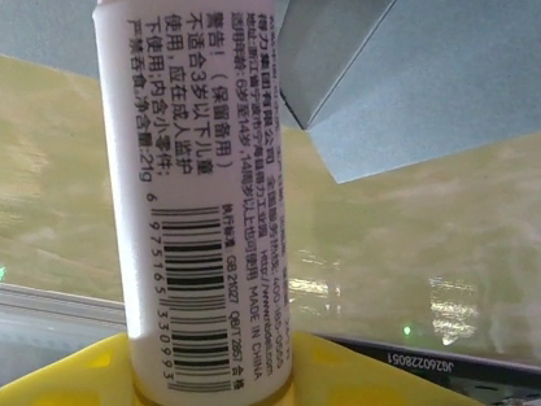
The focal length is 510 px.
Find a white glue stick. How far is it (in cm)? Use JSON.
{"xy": [184, 23], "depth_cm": 6.3}
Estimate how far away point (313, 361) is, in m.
0.08
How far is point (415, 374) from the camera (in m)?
0.31
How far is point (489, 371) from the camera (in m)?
0.32
